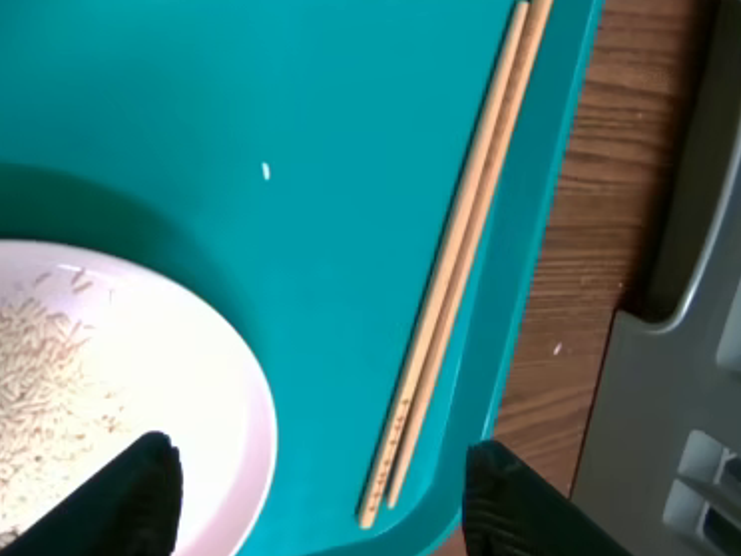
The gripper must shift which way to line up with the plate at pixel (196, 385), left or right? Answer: Left
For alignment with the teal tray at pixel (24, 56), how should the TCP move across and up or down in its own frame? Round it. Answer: Left 8 centimetres; up 4 centimetres
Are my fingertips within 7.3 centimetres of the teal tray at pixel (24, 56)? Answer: No
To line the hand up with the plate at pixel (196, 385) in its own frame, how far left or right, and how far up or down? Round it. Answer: Left 5 centimetres; down 8 centimetres
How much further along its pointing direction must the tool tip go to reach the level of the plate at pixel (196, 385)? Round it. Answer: 12 centimetres
